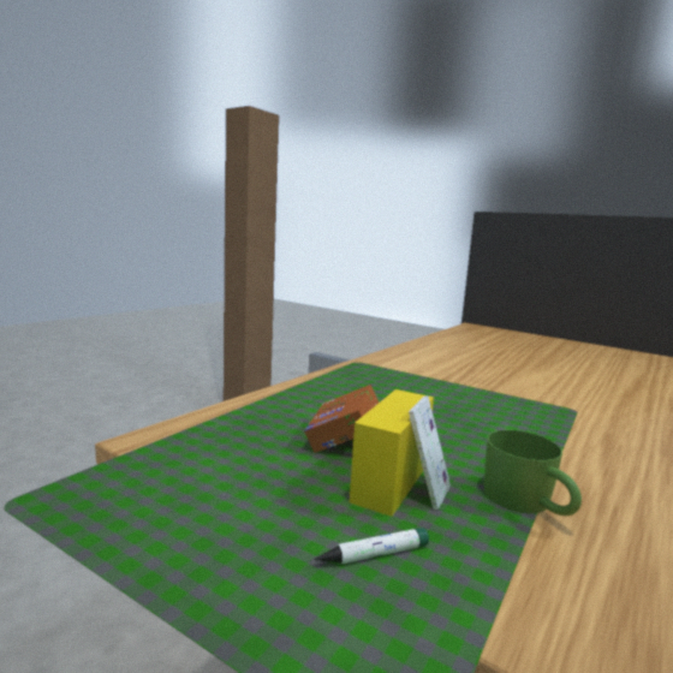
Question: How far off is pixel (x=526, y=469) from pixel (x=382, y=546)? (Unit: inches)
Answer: approximately 7 inches

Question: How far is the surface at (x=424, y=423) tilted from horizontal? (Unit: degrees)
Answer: approximately 70°

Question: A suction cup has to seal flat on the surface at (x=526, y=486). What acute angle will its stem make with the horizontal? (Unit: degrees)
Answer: approximately 4°

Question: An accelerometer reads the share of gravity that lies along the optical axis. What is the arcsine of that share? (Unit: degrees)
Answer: approximately 13°

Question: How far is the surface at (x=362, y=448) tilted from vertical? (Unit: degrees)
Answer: approximately 0°

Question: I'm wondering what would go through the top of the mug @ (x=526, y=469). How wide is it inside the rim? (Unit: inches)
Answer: approximately 3 inches

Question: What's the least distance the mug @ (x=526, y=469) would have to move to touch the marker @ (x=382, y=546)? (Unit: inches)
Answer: approximately 4 inches

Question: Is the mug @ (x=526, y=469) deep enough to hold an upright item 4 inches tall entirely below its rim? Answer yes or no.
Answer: no

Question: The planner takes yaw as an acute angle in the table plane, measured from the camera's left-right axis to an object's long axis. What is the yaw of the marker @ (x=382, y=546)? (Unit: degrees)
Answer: approximately 22°

